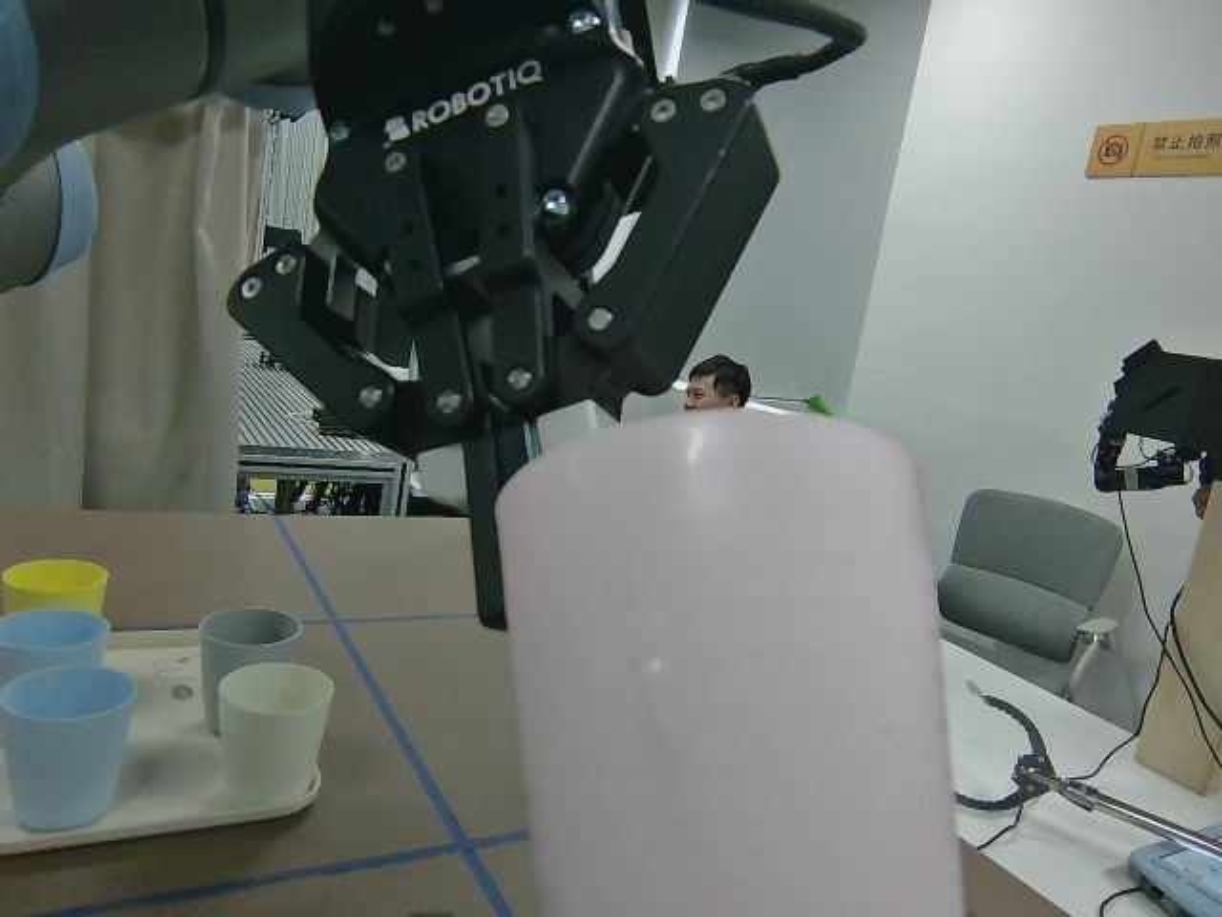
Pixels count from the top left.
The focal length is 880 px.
Query: What gripper opening do I need for the white cup at 273,705? Reply in plain English.
Result: Just about 6.7 centimeters.
Query: distance from camera to the yellow cup at 35,583? Reply in plain English.
Result: Its depth is about 74.6 centimeters.
Query: what length is the white cup at 273,705
Reply in plain English.
Result: Roughly 9.8 centimeters.
